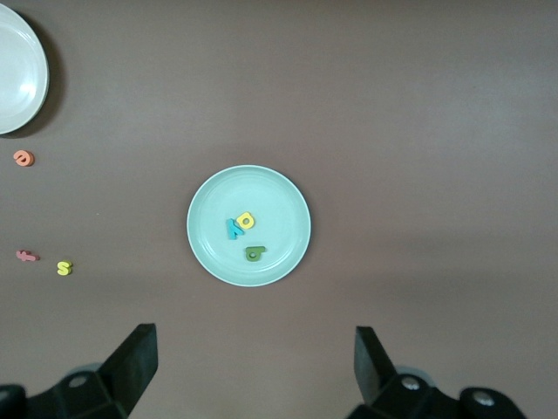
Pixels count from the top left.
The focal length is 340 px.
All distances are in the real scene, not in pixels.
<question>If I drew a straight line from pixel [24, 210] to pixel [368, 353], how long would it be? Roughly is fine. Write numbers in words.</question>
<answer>Six hundred fifty-three millimetres.</answer>
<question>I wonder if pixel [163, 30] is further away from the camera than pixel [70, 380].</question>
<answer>Yes.</answer>
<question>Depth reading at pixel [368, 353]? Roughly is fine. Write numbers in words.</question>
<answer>One hundred twenty-three millimetres.</answer>
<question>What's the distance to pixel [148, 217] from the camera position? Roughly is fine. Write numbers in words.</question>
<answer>Five hundred sixty-eight millimetres.</answer>
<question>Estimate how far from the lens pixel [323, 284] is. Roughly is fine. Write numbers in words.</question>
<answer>Five hundred seventy-nine millimetres.</answer>
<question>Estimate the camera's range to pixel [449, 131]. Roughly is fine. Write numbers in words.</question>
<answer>Five hundred thirty-eight millimetres.</answer>
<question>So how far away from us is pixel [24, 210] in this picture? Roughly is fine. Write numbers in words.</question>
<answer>Five hundred seventy-two millimetres.</answer>
